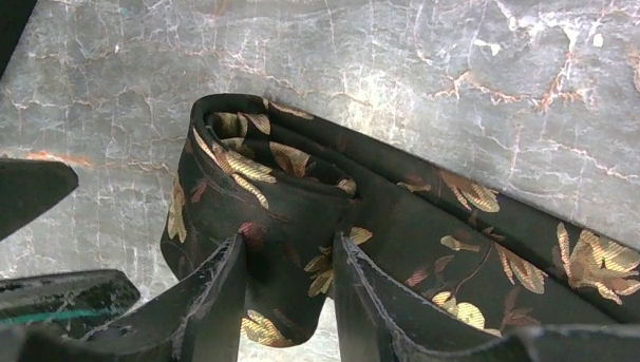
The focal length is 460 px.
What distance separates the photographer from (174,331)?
0.240ft

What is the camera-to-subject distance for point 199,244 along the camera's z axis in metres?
0.15

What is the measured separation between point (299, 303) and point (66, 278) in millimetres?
70

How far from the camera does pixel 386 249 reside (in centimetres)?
18.1

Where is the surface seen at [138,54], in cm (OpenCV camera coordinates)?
(-9.0, -6.2, 22.1)

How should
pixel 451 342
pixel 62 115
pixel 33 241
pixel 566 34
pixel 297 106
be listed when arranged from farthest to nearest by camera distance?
pixel 33 241, pixel 62 115, pixel 297 106, pixel 566 34, pixel 451 342

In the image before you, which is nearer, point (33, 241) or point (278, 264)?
point (278, 264)

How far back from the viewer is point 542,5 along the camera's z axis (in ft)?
0.53

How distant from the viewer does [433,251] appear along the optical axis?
6.79 inches

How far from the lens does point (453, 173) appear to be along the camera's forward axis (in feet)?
0.58

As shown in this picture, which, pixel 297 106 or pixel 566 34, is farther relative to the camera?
pixel 297 106

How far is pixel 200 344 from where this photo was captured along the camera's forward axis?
0.244 ft

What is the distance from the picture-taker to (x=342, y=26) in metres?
0.19

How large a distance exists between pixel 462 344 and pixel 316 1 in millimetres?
157

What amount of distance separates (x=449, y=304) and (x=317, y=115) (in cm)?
9.2

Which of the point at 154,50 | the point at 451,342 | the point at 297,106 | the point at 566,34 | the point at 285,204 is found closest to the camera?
the point at 451,342

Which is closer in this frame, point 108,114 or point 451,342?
point 451,342

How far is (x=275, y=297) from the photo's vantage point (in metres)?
0.15

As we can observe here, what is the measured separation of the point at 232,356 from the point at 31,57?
22.4cm

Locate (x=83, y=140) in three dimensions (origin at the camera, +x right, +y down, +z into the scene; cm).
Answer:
(-12.9, -2.2, 24.1)

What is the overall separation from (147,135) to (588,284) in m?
0.20

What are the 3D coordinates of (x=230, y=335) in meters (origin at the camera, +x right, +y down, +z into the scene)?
(-0.022, 0.038, 0.110)

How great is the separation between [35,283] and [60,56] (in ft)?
0.56
